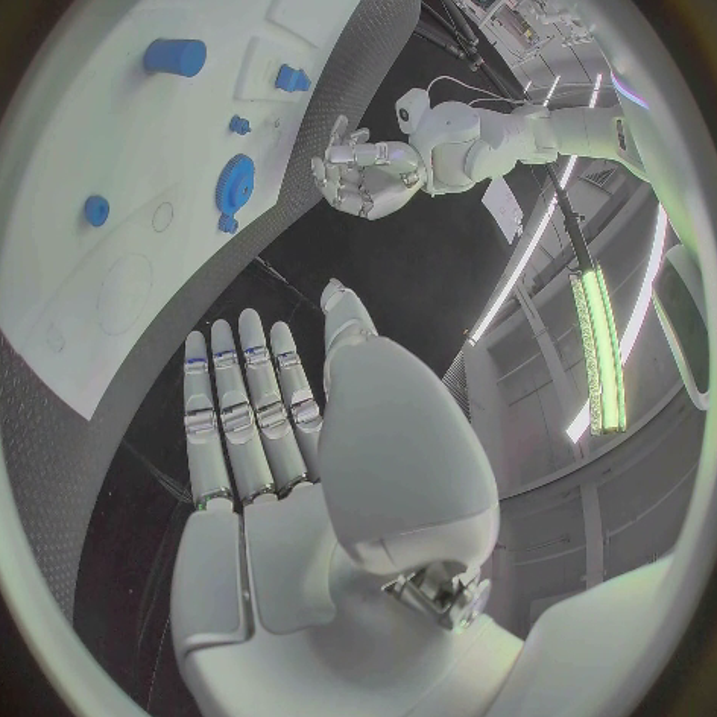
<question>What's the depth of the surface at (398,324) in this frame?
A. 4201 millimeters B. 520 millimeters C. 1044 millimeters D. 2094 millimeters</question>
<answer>C</answer>
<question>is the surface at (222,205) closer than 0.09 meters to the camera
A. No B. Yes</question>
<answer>A</answer>
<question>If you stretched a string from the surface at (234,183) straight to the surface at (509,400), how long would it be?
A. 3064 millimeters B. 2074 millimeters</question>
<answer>A</answer>
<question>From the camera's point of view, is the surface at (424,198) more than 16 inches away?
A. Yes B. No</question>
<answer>A</answer>
